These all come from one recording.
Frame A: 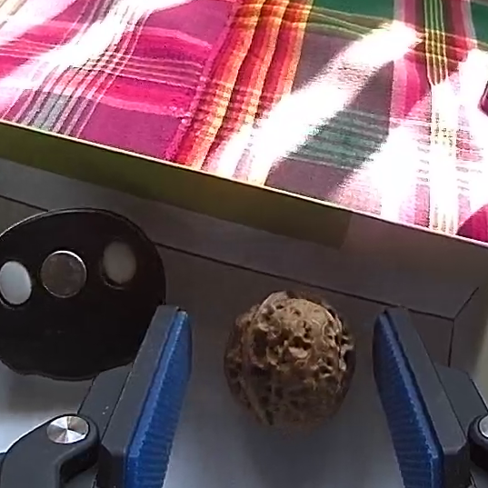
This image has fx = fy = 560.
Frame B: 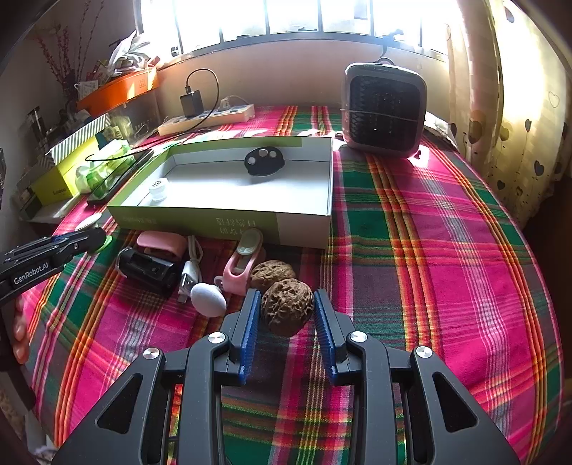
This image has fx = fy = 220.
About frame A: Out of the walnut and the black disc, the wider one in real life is the black disc.
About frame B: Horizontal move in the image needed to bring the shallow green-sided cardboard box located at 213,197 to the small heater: right.
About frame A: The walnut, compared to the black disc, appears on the right side in the image.
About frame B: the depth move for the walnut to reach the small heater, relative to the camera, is farther
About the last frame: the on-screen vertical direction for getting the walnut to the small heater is up
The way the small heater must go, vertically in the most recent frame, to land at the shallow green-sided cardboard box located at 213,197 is down.
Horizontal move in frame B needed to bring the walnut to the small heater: right.
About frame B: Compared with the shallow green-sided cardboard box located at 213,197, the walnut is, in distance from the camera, closer.
